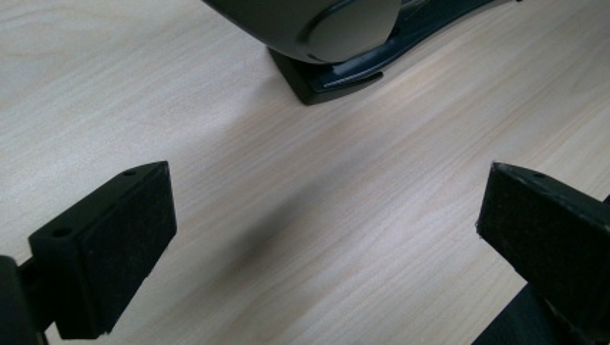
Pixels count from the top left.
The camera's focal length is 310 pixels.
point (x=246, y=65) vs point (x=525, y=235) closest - Point (x=525, y=235)
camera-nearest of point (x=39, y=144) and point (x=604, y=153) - Point (x=39, y=144)
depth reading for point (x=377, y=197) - 16.5 cm
